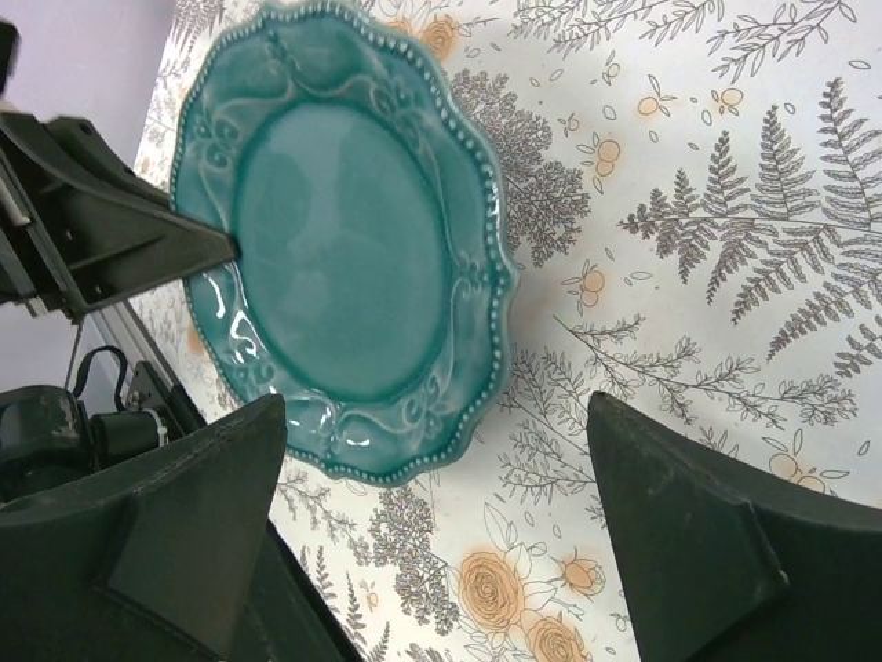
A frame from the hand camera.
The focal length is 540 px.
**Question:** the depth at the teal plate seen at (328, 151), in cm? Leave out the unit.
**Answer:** 23.2

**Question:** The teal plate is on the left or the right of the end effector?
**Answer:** left

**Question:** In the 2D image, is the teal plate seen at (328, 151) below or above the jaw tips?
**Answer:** above

